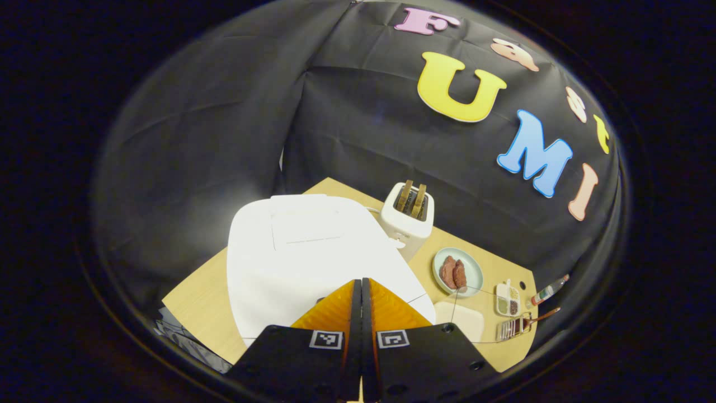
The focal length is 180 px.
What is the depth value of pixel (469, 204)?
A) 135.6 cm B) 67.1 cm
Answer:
B
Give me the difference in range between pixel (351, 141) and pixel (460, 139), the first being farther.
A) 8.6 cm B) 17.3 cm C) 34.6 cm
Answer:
B
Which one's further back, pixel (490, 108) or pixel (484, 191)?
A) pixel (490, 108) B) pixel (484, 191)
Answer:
B
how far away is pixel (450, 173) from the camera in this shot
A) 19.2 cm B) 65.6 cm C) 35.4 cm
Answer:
B
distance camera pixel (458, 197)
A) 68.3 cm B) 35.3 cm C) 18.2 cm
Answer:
A
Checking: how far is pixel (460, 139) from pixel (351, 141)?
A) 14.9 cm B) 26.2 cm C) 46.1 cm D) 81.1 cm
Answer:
C
